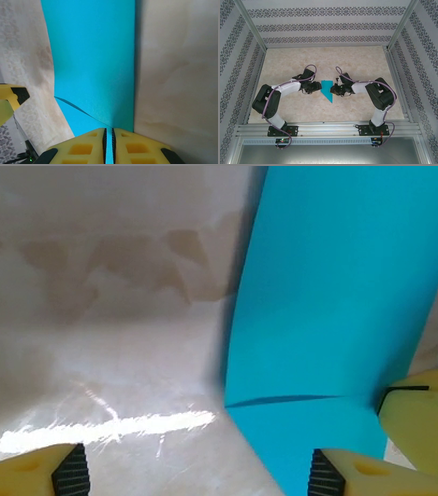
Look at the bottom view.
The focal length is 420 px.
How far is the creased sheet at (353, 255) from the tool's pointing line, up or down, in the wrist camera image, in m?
up 0.026 m
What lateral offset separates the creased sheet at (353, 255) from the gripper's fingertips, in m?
right 0.053 m
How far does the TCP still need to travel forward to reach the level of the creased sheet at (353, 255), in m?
0.069 m
